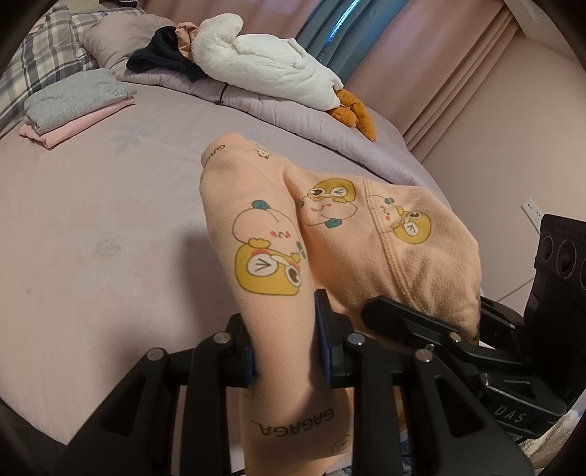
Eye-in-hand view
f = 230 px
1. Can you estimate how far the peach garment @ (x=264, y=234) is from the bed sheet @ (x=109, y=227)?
Close to 23.0 centimetres.
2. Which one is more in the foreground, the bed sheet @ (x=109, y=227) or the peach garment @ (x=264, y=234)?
The peach garment is closer to the camera.
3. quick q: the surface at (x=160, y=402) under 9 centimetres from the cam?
Yes.
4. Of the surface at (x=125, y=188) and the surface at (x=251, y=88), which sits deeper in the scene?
the surface at (x=251, y=88)
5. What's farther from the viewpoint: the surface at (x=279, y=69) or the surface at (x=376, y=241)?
The surface at (x=279, y=69) is deeper.
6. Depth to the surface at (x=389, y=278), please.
10.8 centimetres.
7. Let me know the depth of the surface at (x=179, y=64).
It's about 42.3 centimetres away.
